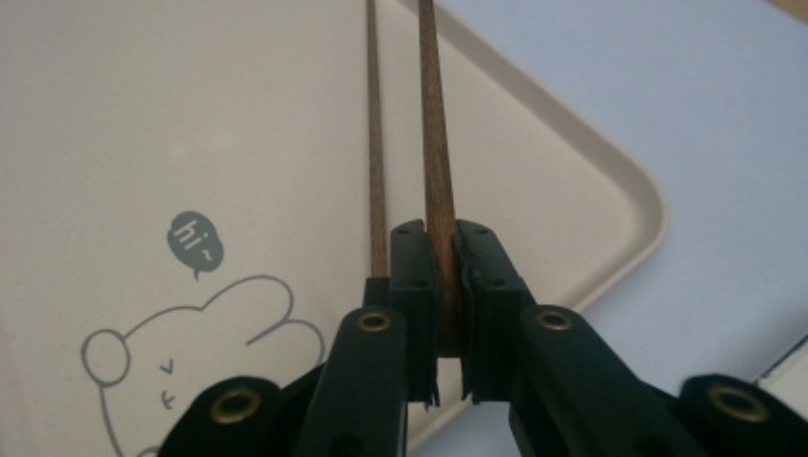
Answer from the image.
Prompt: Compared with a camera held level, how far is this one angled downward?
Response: ~59°

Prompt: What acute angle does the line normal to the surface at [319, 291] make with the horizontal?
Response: ~90°

